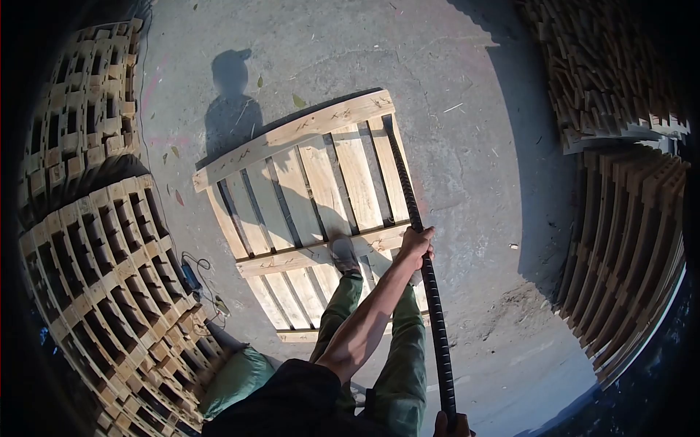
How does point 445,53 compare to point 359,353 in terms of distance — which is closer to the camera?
point 359,353

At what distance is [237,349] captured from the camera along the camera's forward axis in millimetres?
1423

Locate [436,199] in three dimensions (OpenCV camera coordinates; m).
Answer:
(0.331, -0.086, 0.927)

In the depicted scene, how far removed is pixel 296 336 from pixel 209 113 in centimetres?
144.1

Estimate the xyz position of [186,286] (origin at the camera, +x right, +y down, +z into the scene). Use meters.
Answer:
(-1.326, 0.516, 1.270)

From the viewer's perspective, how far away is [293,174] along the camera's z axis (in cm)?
93.1

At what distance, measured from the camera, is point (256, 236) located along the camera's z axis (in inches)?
41.44

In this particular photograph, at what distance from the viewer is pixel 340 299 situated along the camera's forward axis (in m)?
0.78

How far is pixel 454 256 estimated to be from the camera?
3.358ft

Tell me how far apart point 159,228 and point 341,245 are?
4.475ft

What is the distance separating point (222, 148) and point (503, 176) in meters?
1.37

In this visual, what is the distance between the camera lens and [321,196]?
95.3cm

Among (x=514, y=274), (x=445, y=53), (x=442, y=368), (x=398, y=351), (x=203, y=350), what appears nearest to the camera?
(x=442, y=368)

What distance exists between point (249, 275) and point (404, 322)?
89.1 cm

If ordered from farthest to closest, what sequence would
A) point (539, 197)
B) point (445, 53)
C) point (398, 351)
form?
point (539, 197) > point (445, 53) > point (398, 351)

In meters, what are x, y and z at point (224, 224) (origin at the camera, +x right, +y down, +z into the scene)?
(-0.735, 0.028, 1.064)

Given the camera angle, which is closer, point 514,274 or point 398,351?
point 398,351

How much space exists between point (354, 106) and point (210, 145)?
78.6cm

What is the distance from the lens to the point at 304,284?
1126 mm

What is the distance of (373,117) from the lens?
0.82 m

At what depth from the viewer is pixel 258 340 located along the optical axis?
1.42 meters

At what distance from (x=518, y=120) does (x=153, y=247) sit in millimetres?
2266
